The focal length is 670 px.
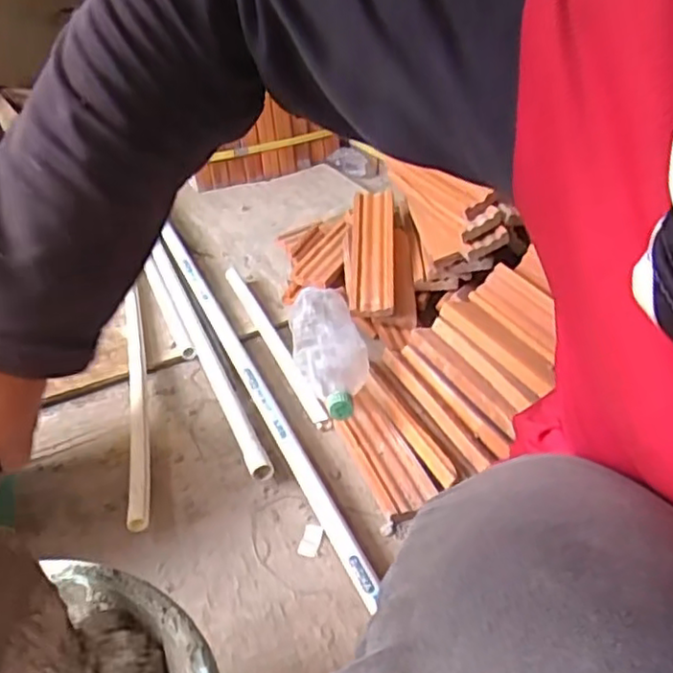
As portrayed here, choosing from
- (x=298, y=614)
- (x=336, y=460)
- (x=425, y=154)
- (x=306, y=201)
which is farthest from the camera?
(x=306, y=201)

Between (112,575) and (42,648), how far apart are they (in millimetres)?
62

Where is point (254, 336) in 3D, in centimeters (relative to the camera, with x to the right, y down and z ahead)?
(-12.0, -0.1, 97.6)

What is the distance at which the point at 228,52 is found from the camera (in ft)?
1.09

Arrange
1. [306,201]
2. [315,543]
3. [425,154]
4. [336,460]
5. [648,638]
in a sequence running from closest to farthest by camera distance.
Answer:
[648,638] → [425,154] → [315,543] → [336,460] → [306,201]

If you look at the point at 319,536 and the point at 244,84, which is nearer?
the point at 244,84

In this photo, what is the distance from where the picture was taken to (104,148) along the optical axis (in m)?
0.32

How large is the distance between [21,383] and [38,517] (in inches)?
17.61

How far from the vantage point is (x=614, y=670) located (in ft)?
0.50

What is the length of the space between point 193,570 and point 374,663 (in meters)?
0.51

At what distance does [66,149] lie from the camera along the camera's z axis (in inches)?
12.59

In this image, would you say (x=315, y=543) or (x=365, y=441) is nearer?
(x=315, y=543)

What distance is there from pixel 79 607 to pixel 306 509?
29.7 cm

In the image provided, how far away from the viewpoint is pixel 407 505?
71.0cm

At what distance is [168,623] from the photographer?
0.43 metres

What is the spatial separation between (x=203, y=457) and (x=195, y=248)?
490 millimetres

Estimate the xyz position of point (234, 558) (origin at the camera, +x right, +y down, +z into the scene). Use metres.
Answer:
(-0.103, 0.224, 0.672)

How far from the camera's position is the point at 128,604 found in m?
0.45

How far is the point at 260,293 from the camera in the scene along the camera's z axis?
1066 mm

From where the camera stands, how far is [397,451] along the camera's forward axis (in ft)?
2.53

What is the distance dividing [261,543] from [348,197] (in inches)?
31.59

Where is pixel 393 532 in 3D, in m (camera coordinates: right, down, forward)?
(0.059, 0.204, 0.693)

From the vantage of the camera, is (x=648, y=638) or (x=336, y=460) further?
(x=336, y=460)
